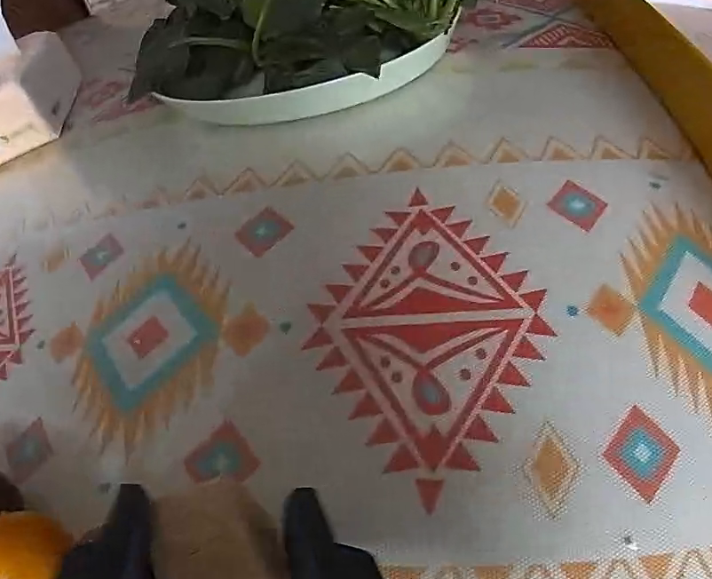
I need to know if pixel (472, 36) is closer than 5.1 inches to the camera. True or false?
=> False.
Pixel (467, 101) vs pixel (644, 477), which is nearer the lens? Answer in a sentence.
=> The nearer one is pixel (644, 477).
Pixel (272, 442) and pixel (325, 283): which of them is farther from the lens? Answer in a sentence.
=> Pixel (325, 283) is more distant.
Pixel (538, 283) is how far from the camera? Answer in a sentence.
=> It's roughly 6.4 inches from the lens.
I need to know: is pixel (644, 448) over 2.9 inches from the camera? True or false?
=> True.
Now find how far pixel (538, 283) is from pixel (325, 283). Tell me briefly.
=> ~2.7 inches
